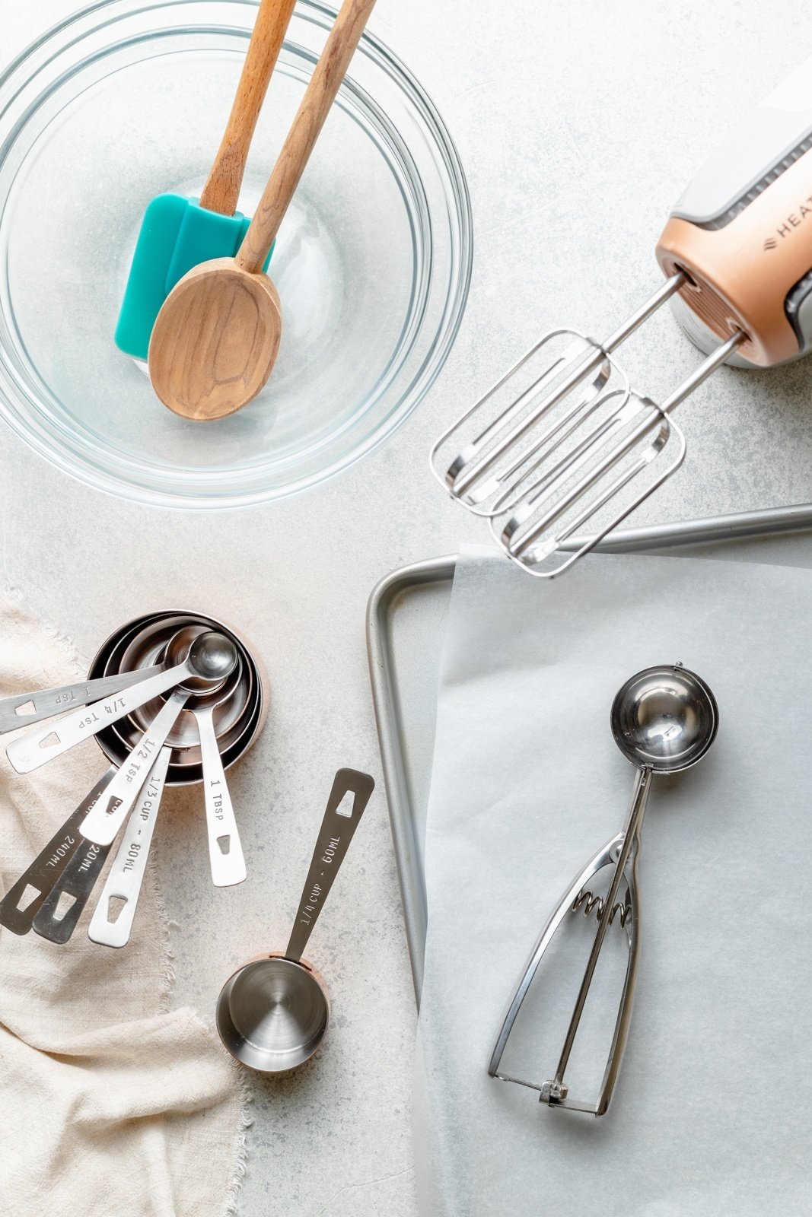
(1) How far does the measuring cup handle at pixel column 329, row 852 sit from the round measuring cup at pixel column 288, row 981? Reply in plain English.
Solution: approx 0.07 m
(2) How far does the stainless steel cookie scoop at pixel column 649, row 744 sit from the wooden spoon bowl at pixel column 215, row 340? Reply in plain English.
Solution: approx 0.27 m
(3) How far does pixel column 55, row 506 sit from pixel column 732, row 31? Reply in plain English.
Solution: approx 0.39 m
